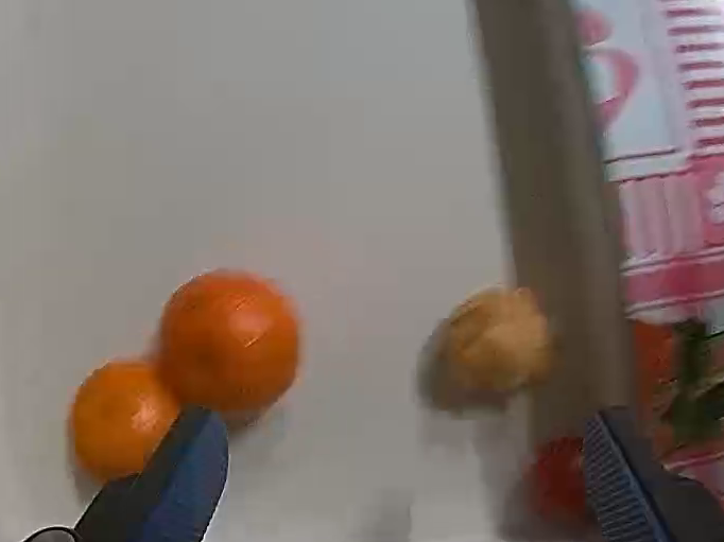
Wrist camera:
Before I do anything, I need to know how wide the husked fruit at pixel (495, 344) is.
approximately 29 mm
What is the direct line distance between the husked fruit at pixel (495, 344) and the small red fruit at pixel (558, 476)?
approximately 43 mm
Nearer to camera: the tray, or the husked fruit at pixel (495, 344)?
the husked fruit
